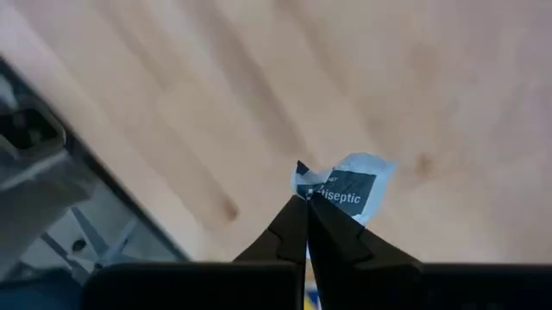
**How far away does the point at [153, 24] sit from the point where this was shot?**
It's about 21 cm away.

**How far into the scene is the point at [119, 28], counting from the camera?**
That's 21 cm.

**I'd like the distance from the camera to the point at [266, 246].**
It's about 6 cm away.

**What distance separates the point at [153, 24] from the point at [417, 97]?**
Around 20 cm.

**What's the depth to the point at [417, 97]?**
About 20 cm.

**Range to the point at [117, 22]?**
21 cm, roughly.

